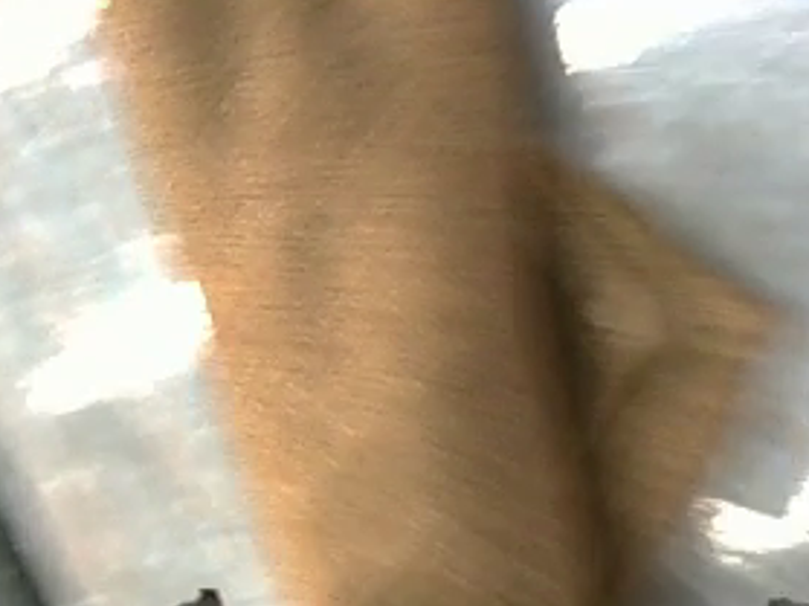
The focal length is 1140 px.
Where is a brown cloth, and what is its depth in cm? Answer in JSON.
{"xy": [471, 450], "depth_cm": 15.3}
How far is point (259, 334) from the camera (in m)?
0.16
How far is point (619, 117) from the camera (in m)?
0.16
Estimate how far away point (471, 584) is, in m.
0.15
